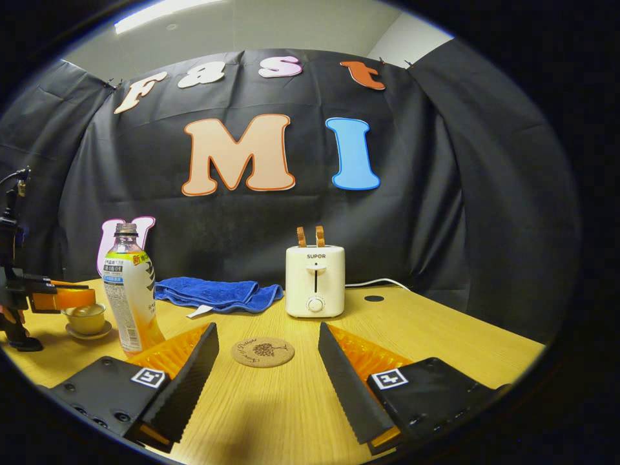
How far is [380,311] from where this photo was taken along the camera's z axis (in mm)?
433

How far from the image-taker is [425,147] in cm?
62.0

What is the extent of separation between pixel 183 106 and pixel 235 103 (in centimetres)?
24.8

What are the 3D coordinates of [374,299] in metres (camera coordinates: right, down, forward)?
(0.181, 0.203, 0.523)

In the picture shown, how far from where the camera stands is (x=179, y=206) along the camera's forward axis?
661 mm

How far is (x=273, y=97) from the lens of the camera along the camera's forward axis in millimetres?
677

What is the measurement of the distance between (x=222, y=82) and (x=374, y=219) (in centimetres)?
93.2

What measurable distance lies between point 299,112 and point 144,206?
759 mm

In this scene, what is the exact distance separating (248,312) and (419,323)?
0.369 m

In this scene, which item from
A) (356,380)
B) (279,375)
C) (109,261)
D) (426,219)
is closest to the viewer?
(356,380)

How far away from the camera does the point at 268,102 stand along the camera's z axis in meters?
0.675

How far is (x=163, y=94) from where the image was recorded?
2.015 ft

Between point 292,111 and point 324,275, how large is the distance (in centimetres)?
69.2

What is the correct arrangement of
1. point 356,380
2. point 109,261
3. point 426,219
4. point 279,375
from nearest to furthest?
point 356,380 → point 109,261 → point 279,375 → point 426,219

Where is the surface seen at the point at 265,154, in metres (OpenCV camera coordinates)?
(-0.142, -0.308, 0.659)

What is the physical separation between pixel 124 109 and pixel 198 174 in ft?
2.553

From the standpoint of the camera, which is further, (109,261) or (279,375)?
(279,375)

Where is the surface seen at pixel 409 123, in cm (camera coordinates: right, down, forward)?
(41.1, -47.7, 64.7)

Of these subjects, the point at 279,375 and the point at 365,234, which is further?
the point at 365,234

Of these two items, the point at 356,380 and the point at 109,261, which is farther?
the point at 109,261

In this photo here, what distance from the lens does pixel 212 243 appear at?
26.73 inches

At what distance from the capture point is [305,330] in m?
0.343

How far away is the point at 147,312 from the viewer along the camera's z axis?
0.530 feet
